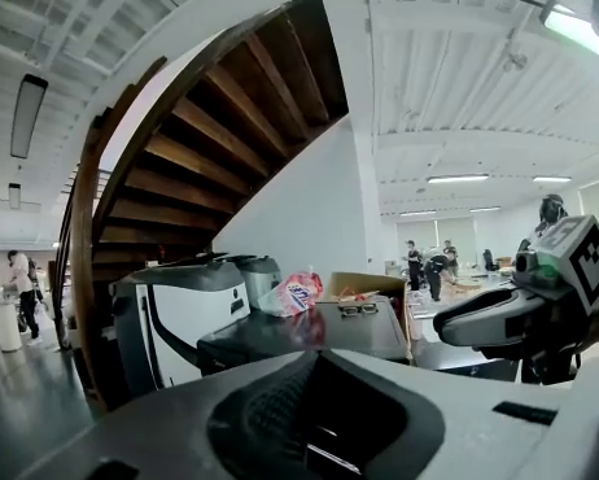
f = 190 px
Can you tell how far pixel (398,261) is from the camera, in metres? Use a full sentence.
Looking through the camera, pixel (398,261) is about 5.058 metres away.
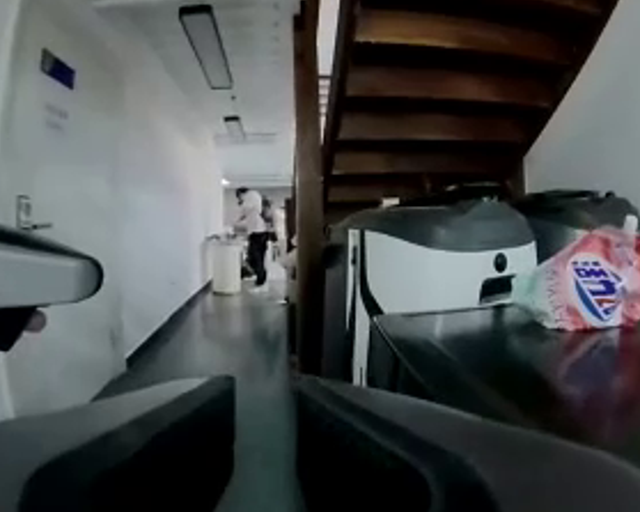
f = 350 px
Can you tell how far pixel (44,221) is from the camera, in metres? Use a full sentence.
Looking through the camera, pixel (44,221) is about 1.260 metres away.
